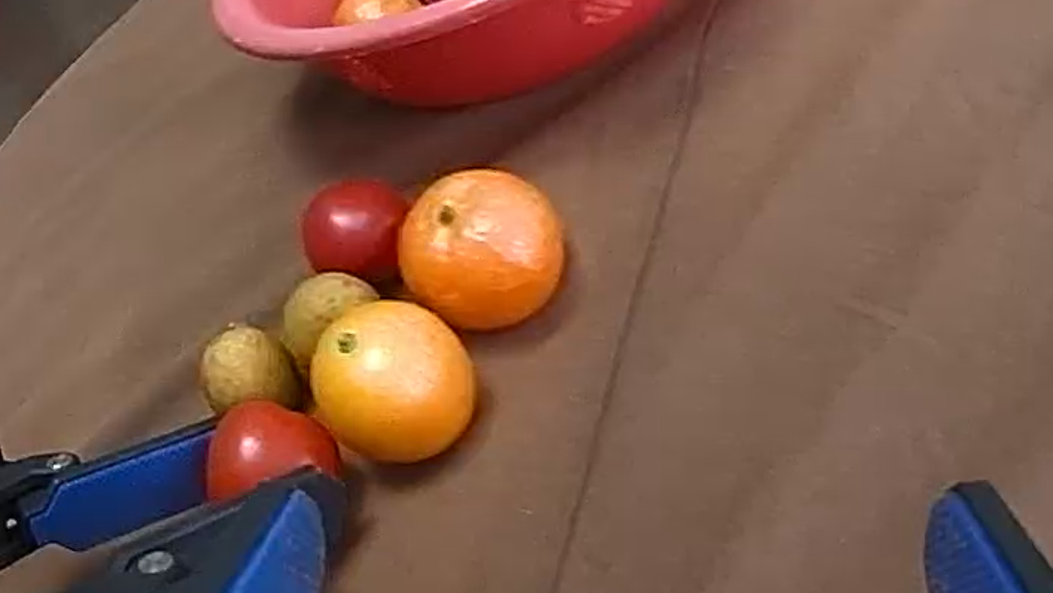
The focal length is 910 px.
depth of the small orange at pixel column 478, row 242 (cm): 20.8
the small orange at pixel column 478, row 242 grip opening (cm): 3.9
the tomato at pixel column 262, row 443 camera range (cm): 18.9
